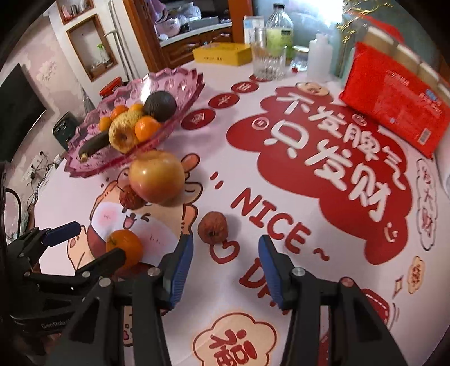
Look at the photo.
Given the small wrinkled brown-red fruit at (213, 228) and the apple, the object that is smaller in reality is the small wrinkled brown-red fruit.
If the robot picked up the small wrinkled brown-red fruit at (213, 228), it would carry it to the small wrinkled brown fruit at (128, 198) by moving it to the left in the frame.
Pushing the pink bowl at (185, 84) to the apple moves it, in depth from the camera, closer
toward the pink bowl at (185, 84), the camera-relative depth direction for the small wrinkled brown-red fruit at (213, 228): farther
